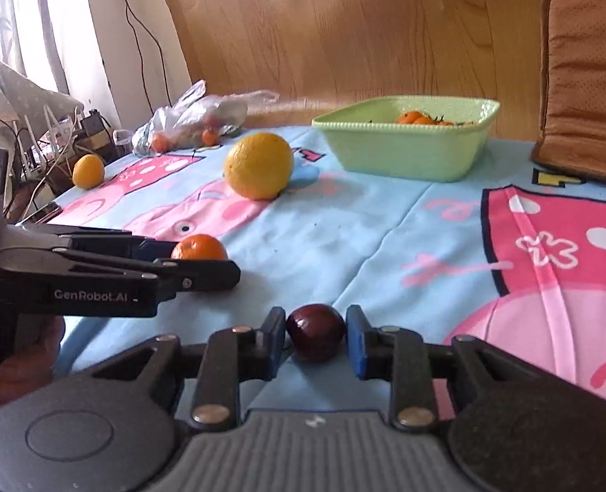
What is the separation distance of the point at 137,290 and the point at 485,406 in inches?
5.55

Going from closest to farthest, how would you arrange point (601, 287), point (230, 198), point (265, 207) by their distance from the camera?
point (601, 287), point (265, 207), point (230, 198)

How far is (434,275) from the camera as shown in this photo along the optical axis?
0.606ft

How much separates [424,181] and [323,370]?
0.204 meters

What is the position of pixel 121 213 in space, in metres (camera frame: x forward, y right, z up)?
(0.382, -0.223, 0.038)

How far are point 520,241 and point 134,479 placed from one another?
0.741 feet

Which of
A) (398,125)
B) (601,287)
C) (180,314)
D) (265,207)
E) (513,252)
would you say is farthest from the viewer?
(265,207)

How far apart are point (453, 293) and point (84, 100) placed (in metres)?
1.166

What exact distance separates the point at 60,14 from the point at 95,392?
1233 mm

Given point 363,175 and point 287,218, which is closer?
point 287,218

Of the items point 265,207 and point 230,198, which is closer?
point 265,207

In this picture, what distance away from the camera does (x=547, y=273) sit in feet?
0.525

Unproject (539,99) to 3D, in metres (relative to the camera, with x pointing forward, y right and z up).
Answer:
(0.346, 0.310, 0.189)

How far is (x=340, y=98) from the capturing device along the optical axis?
1.794 feet

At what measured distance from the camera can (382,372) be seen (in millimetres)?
98

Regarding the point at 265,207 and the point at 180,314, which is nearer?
the point at 180,314

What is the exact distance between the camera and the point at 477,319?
0.151m

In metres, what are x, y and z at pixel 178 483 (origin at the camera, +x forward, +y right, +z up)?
(0.039, -0.018, -0.034)

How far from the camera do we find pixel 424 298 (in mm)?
173

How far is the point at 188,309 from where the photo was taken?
0.686ft

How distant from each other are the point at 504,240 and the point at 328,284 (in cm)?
11.6

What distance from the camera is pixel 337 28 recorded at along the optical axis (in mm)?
461

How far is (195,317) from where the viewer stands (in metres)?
0.202
